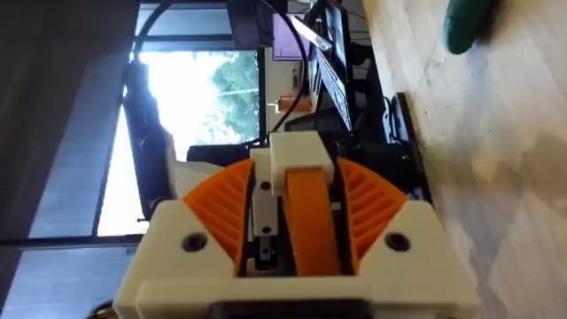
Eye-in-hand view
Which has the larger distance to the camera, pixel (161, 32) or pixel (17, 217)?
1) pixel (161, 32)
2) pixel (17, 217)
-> 1
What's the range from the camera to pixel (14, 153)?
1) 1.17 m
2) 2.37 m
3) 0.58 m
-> 2
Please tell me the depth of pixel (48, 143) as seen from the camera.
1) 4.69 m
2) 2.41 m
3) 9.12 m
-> 2
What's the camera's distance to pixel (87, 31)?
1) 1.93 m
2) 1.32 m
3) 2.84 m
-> 3
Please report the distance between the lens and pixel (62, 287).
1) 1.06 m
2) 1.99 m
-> 2
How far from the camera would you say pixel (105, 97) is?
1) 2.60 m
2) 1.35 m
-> 1
